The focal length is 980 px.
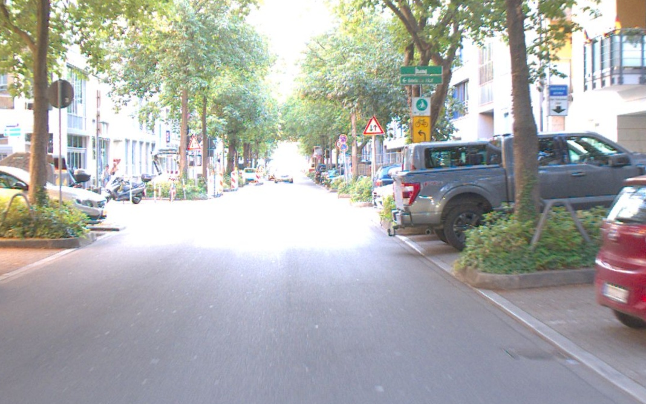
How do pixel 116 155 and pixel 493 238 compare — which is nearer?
pixel 493 238

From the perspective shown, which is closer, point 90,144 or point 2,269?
point 2,269

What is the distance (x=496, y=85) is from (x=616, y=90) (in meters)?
15.9

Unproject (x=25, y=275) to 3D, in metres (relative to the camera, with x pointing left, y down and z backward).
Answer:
(4.42, 1.04, -14.59)

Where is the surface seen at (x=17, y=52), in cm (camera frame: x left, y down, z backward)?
(713, -331, -2267)

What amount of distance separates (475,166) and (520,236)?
464cm

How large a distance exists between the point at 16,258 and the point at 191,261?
3481 mm

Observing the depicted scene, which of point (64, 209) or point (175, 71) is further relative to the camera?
point (175, 71)

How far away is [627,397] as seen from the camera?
663 cm

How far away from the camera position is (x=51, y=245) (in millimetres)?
19046

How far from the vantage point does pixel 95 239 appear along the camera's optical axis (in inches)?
821

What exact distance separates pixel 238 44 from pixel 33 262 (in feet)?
103

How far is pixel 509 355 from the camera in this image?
8.18 metres

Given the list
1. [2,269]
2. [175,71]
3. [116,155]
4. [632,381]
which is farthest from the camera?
[116,155]

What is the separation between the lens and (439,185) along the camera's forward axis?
57.5ft

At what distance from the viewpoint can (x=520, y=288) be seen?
40.2ft

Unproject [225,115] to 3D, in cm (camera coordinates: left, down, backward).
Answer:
(746, -626, -7450)

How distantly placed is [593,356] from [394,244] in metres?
11.4

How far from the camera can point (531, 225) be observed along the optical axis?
517 inches

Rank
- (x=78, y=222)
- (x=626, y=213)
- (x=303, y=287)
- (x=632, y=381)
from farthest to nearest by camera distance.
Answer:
(x=78, y=222)
(x=303, y=287)
(x=626, y=213)
(x=632, y=381)

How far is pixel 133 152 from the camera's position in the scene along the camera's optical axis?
7085cm

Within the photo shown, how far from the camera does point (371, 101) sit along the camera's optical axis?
36557 millimetres

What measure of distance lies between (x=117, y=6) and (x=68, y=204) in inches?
209
